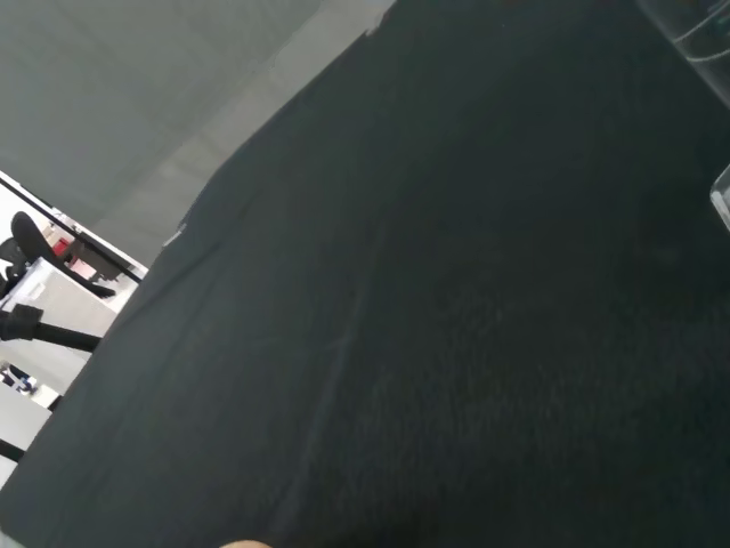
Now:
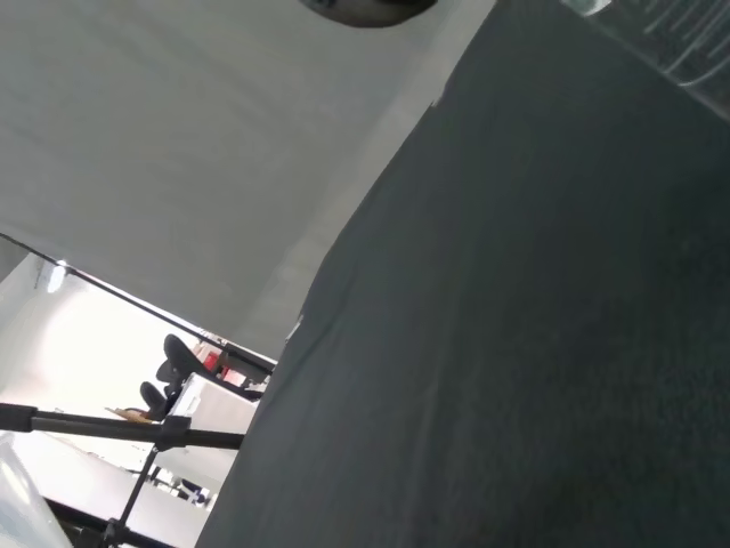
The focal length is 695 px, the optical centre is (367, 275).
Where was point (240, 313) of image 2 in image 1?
[106, 205]
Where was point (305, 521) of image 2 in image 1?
[172, 447]
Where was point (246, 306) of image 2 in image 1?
[115, 199]
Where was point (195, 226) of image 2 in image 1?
[72, 101]
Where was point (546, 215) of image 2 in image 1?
[498, 183]
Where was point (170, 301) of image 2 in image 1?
[29, 177]
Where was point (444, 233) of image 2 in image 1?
[370, 175]
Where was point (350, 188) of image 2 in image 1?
[251, 99]
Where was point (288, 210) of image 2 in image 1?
[179, 107]
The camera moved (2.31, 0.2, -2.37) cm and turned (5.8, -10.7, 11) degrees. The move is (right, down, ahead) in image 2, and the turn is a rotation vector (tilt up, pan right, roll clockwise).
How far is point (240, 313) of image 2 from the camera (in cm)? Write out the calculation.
In image 1: (106, 205)
Lens distortion: small
Without the rotation = (106, 205) rotated by (-5.8, 10.7, -11) degrees = (244, 313)
Parallax in x = 244 - 240 = 4 px, too small to triangulate
Estimated depth ≈ 219.6 cm
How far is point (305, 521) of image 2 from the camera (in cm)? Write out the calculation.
In image 1: (172, 447)
Lens distortion: small
Without the rotation = (172, 447) rotated by (-5.8, 10.7, -11) degrees = (345, 539)
Parallax in x = 345 - 305 = 40 px
Pixels from centre = 345 - 367 = -22 px
Depth = (focal length * move right - pixels from centre * move ahead) / parallax = (695 * 2.31 - (-22) * (-2.37)) / 40 = (1605.45 - 52.14) / 40 = 1553.31 / 40 = 38.8 cm
